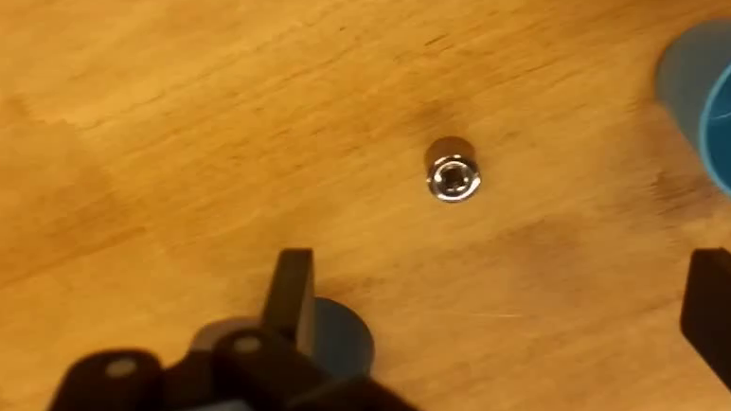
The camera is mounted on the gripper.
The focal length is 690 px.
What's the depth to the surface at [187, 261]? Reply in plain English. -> Relative to the camera, the surface at [187, 261] sits at a depth of 16.2 inches.
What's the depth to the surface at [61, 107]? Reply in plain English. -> Relative to the camera, the surface at [61, 107] sits at a depth of 14.9 inches.
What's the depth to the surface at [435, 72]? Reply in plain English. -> Relative to the camera, the surface at [435, 72] sits at a depth of 14.0 inches.
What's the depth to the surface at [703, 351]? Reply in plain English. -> Relative to the camera, the surface at [703, 351] sits at a depth of 6.0 inches.
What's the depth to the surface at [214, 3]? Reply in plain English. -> Relative to the camera, the surface at [214, 3] sits at a depth of 13.8 inches.
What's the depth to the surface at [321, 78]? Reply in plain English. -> Relative to the camera, the surface at [321, 78] sits at a depth of 14.2 inches.
